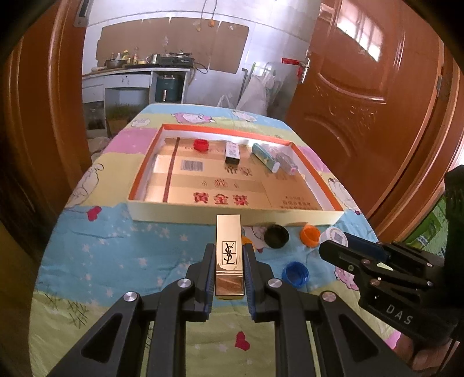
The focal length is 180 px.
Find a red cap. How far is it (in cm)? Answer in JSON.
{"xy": [200, 144], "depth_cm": 34.1}
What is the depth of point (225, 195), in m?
0.253
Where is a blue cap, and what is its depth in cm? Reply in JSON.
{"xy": [295, 274], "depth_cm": 18.3}
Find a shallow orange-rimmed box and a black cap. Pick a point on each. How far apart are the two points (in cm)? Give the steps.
Shallow orange-rimmed box: at (150, 202), depth ≈ 17.2 cm
Black cap: at (276, 235), depth ≈ 21.2 cm
Offset in the image plane ≈ 14.5 cm
Depth offset = 21.2 - 17.2 = 4.0 cm
Distance = √(offset in the image plane² + depth offset²) = √(14.5² + 4.0²) = 15.0 cm
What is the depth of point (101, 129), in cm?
144.5
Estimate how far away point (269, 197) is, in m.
0.270
